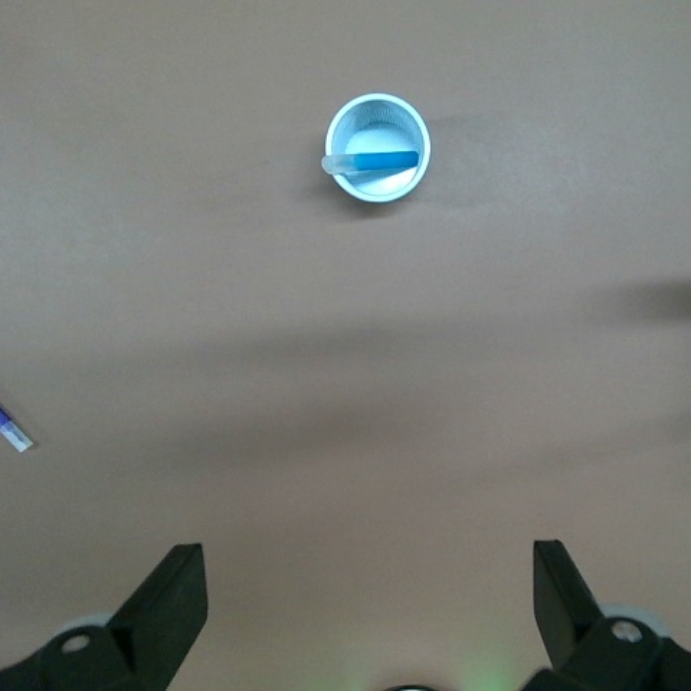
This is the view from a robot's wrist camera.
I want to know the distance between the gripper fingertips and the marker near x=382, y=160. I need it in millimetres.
422 millimetres
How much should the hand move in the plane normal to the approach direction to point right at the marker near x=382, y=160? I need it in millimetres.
left 8 millimetres / up 191 millimetres
